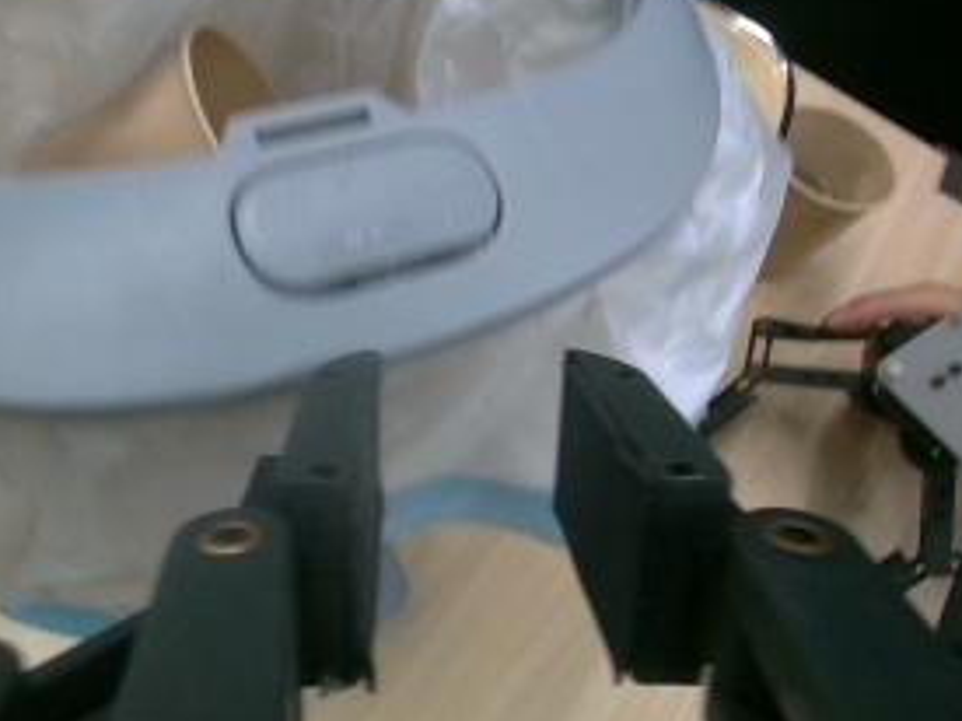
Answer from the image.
the latch near column 365, row 211 depth from viewpoint ... 11cm
real length of the latch near column 365, row 211 ... 4cm
